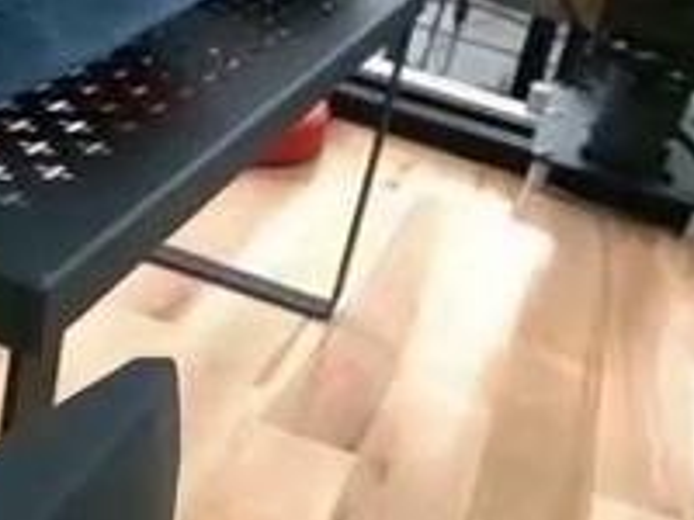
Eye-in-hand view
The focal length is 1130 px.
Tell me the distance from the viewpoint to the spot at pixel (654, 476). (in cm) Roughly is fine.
42 cm
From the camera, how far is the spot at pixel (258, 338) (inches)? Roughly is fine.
17 in
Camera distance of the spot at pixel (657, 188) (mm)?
698 mm
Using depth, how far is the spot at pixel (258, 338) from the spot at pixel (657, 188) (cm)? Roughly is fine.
35 cm
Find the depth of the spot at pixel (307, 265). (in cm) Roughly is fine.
50 cm
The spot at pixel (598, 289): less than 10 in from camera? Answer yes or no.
No
